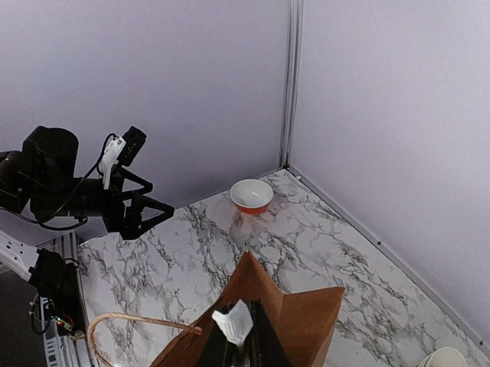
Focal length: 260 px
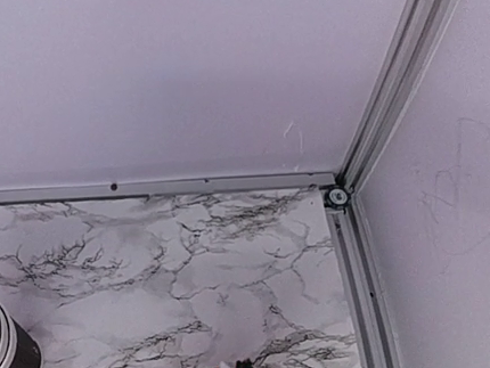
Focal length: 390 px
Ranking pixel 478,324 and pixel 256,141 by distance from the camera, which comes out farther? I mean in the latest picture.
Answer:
pixel 256,141
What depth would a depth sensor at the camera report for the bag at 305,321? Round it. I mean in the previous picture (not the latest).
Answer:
around 10 inches
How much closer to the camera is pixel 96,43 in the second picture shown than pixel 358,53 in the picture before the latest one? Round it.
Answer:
7 inches
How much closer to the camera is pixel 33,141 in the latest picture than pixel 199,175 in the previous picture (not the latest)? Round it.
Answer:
14 inches
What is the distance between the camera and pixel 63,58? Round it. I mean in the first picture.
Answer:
around 17 inches
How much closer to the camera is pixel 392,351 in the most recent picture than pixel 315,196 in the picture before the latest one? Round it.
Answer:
12 inches
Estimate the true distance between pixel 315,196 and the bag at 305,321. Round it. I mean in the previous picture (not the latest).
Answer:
around 22 inches
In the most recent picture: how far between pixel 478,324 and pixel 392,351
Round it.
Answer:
around 7 inches
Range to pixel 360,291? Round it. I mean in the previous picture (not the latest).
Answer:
around 21 inches
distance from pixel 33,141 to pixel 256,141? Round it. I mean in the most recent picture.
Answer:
around 11 inches
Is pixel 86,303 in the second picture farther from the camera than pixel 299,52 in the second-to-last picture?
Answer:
no
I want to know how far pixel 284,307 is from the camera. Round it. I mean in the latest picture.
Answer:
around 17 inches
